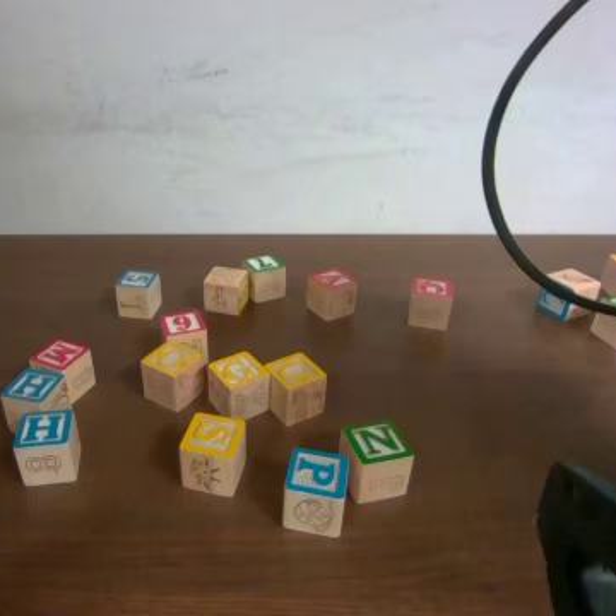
Measured from the camera, the stray cube at pixel (317,485) is 27.7 centimetres away.
The maximum extent of the stray cube at pixel (317,485) is roughly 4.1 centimetres.
To grasp the stray cube at pixel (317,485), the gripper must open about 2.8 centimetres.
Width-wise, the blue-faced cube at pixel (47,437) comes in at 3.4 centimetres.
